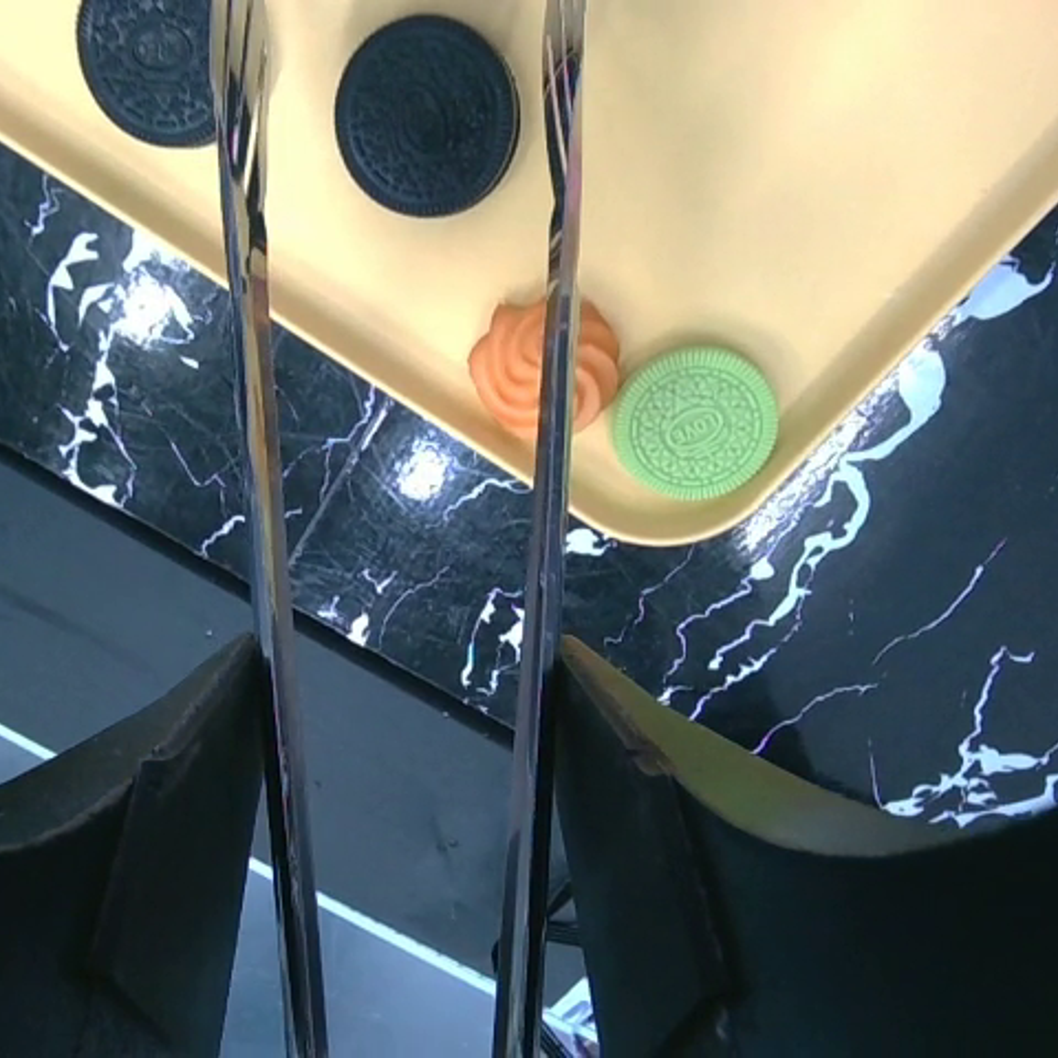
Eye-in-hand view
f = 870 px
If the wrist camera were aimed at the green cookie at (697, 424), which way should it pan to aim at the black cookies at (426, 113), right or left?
left
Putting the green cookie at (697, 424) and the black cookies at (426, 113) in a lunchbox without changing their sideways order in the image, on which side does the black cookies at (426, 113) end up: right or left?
left
